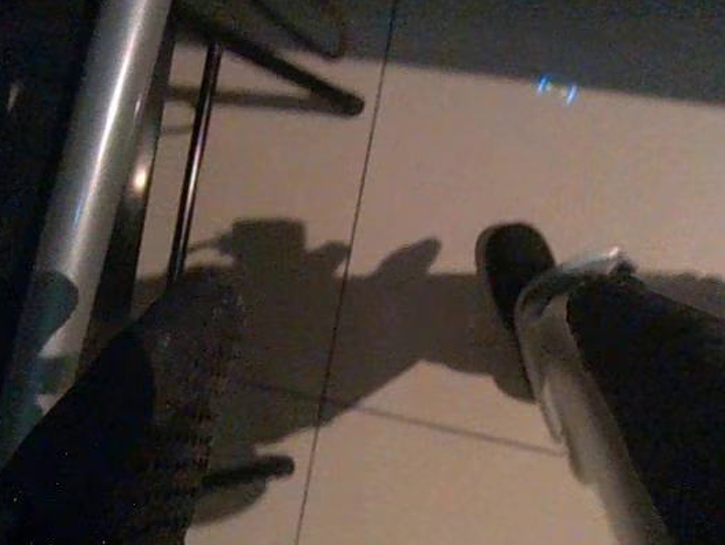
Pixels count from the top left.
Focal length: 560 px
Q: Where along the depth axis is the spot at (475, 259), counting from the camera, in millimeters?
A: 593 millimeters.
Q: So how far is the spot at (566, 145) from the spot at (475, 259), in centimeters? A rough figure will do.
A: 15 centimeters.
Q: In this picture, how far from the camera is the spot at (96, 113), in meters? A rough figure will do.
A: 0.19 meters.
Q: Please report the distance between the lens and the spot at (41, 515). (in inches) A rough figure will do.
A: 2 inches.
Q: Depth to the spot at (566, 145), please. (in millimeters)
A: 567 millimeters.
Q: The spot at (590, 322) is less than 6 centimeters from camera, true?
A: No.
